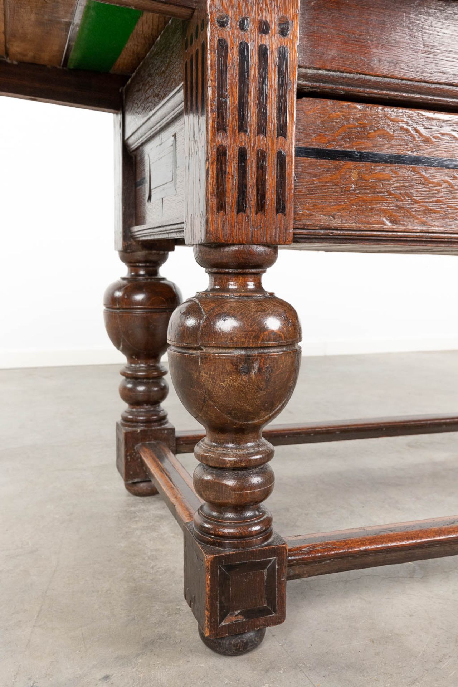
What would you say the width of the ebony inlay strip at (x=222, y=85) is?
1.2 cm
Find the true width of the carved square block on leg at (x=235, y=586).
10.8 cm
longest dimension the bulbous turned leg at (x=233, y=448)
49.8 cm
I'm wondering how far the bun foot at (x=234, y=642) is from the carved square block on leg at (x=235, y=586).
7.1 cm
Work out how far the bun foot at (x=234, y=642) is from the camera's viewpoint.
119.7 cm
